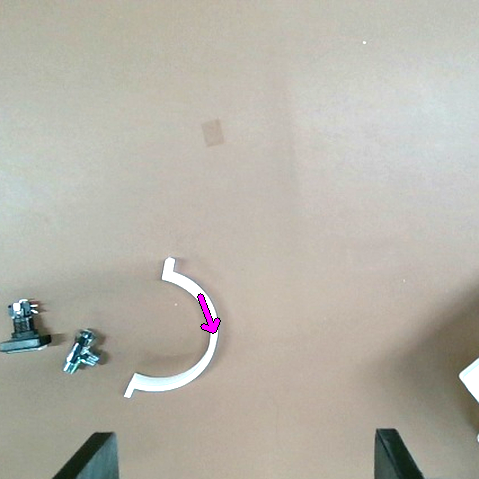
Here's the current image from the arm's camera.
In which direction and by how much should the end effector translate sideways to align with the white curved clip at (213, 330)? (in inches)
2.9 inches left
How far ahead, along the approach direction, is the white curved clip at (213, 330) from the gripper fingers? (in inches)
approximately 16.2 inches
